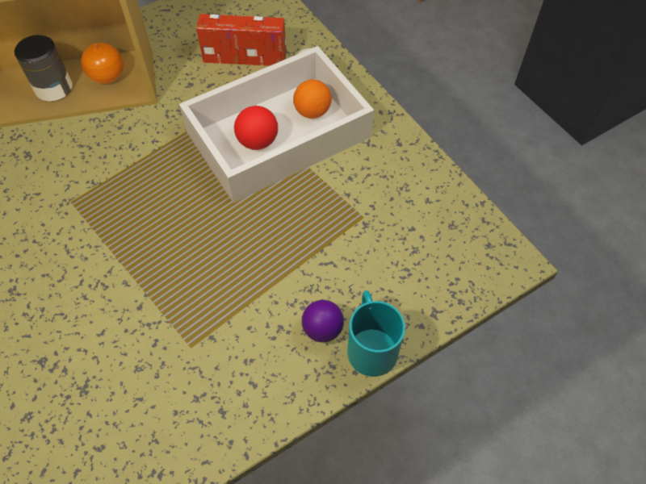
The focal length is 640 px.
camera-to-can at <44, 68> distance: 1.2 m
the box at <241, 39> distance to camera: 1.3 m
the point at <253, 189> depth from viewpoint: 1.2 m
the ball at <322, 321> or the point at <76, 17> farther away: the point at <76, 17>
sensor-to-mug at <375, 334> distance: 1.0 m
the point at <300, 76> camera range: 1.3 m
